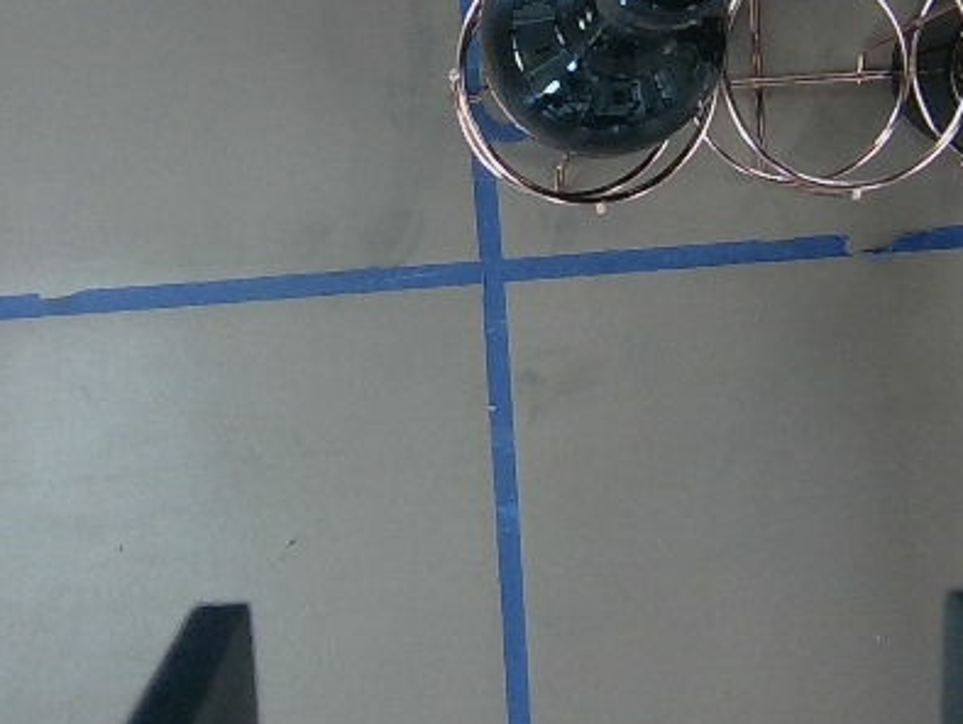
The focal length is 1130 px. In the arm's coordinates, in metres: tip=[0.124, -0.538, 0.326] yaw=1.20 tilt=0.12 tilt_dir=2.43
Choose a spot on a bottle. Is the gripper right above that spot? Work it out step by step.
Bottle: pixel (617, 52)
Where the gripper would land: (508, 357)
Gap right in the picture ≈ 0.024 m
Gap up in the picture ≈ 0.102 m
Picture right, in the arm's axes = (cos(yaw), sin(yaw)) = (cos(1.20), sin(1.20)) = (0.362, 0.932)
Picture up, in the arm's axes = (-sin(yaw), cos(yaw)) = (-0.932, 0.362)
Move = gap right · picture right + gap up · picture up = 0.024 · (0.362, 0.932) + 0.102 · (-0.932, 0.362) = (-0.086, 0.059) m
New position = tip + move = (0.124, -0.538) + (-0.086, 0.059) = (0.038, -0.479) m
Length of the move = √((-0.086)² + 0.059²) = 0.104 m
Lined up (within 0.02 m)? 0.104 ≥ 0.02, so no
